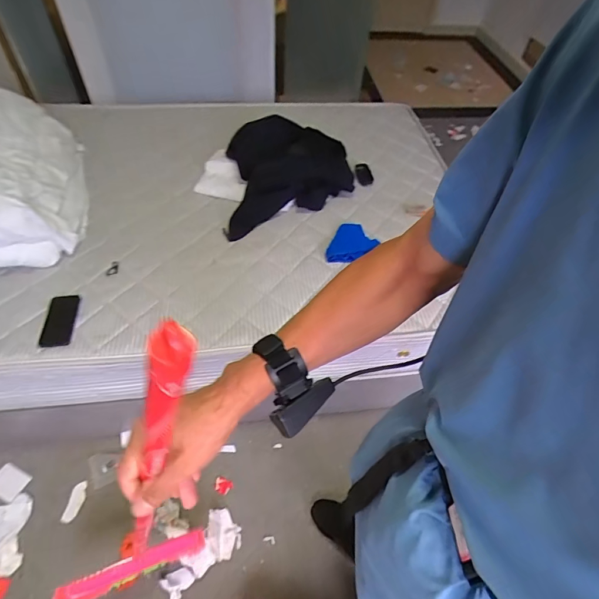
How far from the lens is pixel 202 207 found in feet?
4.570

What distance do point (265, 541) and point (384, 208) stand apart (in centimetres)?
110.3

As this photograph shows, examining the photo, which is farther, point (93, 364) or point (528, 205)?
point (93, 364)

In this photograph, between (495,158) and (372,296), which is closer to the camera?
(495,158)

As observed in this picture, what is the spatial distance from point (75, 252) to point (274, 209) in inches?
24.86

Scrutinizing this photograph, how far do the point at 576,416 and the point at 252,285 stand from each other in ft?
3.321

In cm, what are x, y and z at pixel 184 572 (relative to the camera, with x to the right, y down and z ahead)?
(-30.7, 72.8, 105.6)

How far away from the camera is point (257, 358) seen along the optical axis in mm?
376

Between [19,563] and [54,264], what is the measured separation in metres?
0.825

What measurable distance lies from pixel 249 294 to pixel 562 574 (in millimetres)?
992

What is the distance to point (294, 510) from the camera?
119.0cm

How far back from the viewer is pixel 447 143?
2416 mm

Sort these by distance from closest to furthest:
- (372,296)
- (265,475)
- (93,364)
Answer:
1. (372,296)
2. (93,364)
3. (265,475)

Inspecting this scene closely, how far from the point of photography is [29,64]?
2062mm

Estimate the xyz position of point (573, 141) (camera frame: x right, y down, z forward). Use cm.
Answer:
(14.9, -8.6, 21.5)

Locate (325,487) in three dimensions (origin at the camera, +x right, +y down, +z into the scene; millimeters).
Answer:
(79, 584, 1229)

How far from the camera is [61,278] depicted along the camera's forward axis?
46.24 inches

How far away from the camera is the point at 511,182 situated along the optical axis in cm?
25.7

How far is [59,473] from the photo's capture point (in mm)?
1213

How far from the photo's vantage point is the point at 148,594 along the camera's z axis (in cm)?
103.6

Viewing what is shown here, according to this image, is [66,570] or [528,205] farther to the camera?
[66,570]

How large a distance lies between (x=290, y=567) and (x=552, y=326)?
115.6cm

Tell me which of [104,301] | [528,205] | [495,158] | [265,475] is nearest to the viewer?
[528,205]
